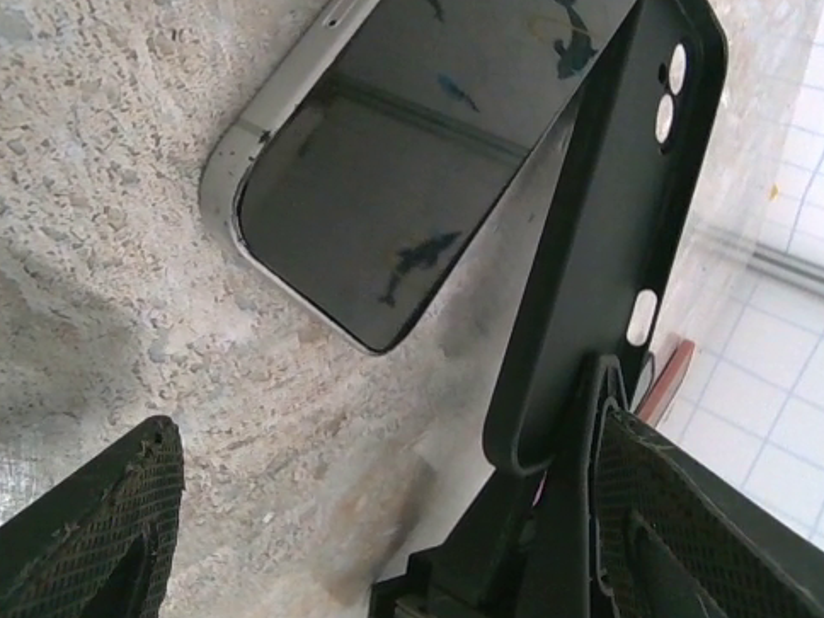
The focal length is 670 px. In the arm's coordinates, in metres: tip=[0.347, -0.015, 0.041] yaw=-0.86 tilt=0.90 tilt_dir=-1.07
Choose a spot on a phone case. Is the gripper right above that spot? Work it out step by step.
Phone case: pixel (612, 237)
Going straight down, the gripper lands at: (227, 340)
Gap right in the picture ≈ 0.123 m
Gap up in the picture ≈ -0.043 m (measured parallel to the ground, though from here the point appears above the landing spot)
Picture right, in the arm's axes = (cos(yaw), sin(yaw)) = (cos(-0.86), sin(-0.86)) = (0.652, -0.758)
Picture up, in the arm's axes = (-sin(yaw), cos(yaw)) = (0.758, 0.652)
Move = gap right × picture right + gap up × picture up = 0.123 × (0.652, -0.758) + (-0.043) × (0.758, 0.652) = (0.048, -0.121) m
Goal = tip + move = (0.347, -0.015) + (0.048, -0.121) = (0.395, -0.136) m
Distance to move = √(0.048² + (-0.121)²) = 0.130 m
Lined up (within 0.02 m)? 0.130 ≥ 0.02, so no
